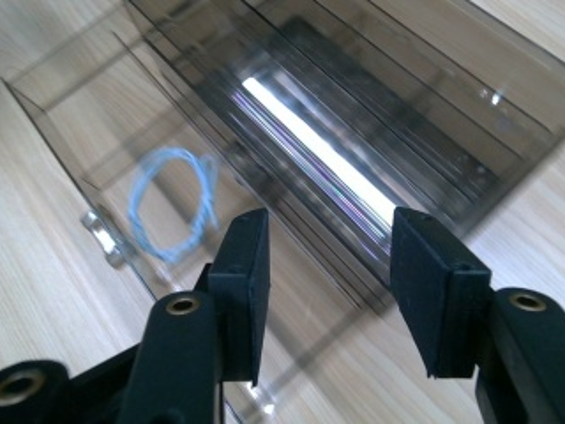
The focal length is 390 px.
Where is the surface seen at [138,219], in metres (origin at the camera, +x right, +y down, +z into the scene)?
(-0.105, 0.006, 0.286)

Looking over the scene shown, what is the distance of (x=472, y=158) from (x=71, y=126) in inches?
12.57

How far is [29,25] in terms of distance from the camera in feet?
1.216

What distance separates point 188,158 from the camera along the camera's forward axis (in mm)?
300

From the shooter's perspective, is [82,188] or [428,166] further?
[82,188]

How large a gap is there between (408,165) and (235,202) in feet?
0.427

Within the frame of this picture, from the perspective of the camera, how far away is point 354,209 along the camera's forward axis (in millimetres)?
272

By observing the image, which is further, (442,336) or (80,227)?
(80,227)

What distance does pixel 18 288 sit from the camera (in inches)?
10.90

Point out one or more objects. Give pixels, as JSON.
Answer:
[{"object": "cable coil", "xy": [170, 204]}]

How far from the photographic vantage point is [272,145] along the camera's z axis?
296 mm

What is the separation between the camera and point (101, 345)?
25.6cm

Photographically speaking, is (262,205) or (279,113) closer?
(262,205)

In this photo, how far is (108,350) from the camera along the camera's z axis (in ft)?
0.835

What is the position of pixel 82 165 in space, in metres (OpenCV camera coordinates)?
(-0.158, -0.037, 0.308)

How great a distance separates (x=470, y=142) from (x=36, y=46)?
1.276ft

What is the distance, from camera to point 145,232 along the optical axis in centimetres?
28.2

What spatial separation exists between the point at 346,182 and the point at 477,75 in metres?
0.144
